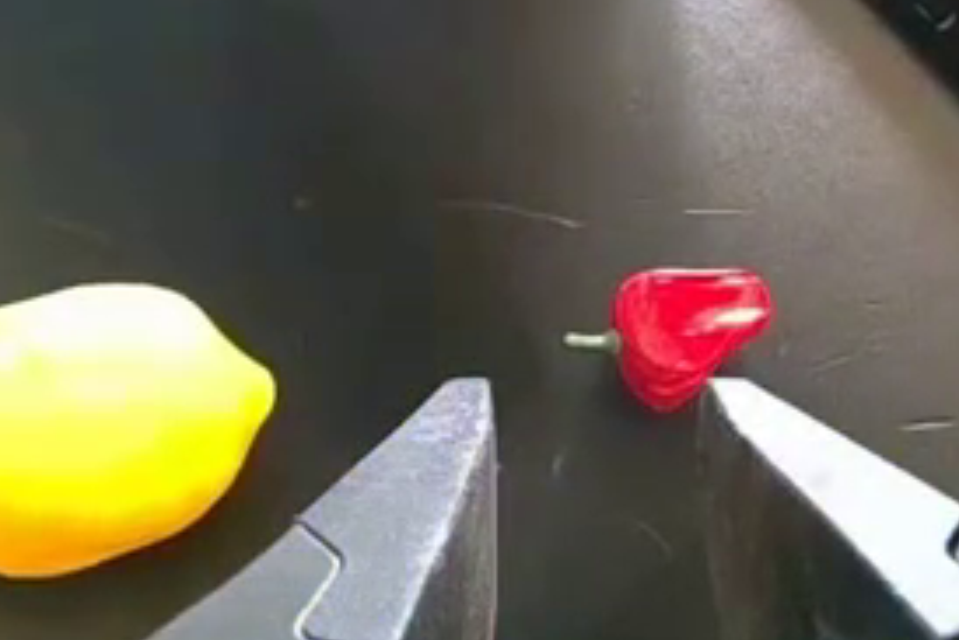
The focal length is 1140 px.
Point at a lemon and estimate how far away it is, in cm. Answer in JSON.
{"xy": [71, 431], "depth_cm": 19.2}
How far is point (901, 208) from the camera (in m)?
0.301
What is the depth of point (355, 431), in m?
0.245
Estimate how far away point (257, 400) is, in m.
0.214
